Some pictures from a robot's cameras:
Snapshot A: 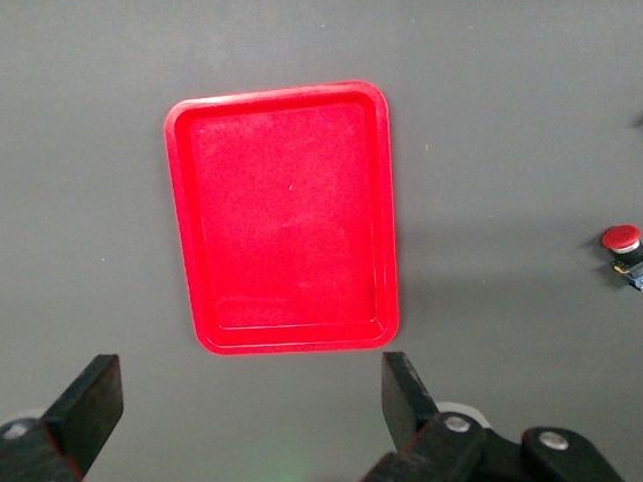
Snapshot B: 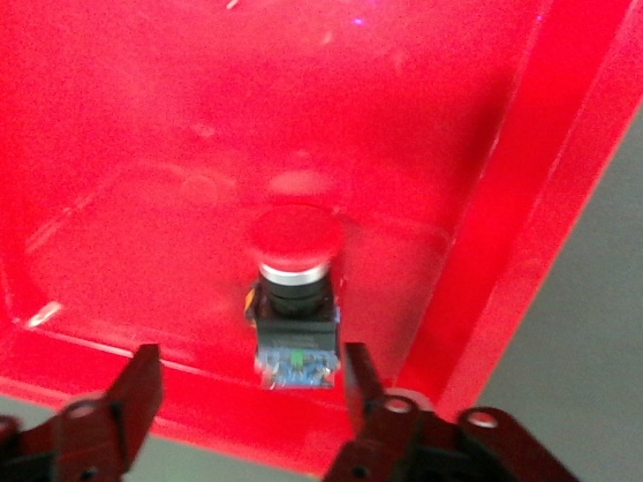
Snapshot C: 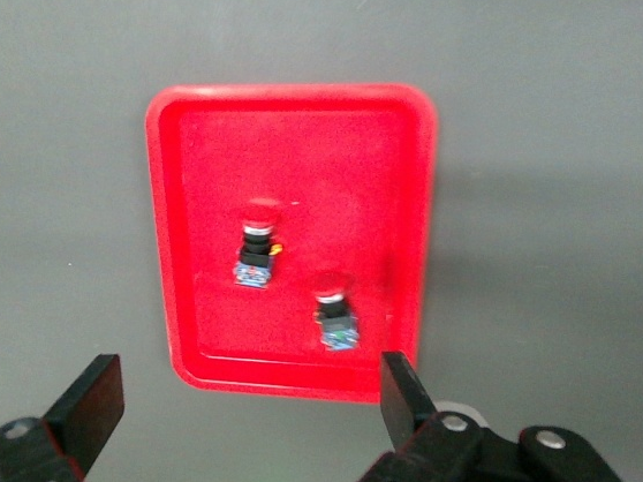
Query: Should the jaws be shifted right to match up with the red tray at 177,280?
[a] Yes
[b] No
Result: b
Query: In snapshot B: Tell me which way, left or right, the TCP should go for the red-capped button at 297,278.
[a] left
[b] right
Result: b
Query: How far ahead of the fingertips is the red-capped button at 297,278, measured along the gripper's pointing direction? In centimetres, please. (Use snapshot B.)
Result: 1.7 centimetres.
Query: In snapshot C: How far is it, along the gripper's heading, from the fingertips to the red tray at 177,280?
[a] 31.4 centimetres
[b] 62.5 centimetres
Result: a
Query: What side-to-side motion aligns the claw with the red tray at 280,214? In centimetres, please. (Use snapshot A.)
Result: Right: 0.9 centimetres.
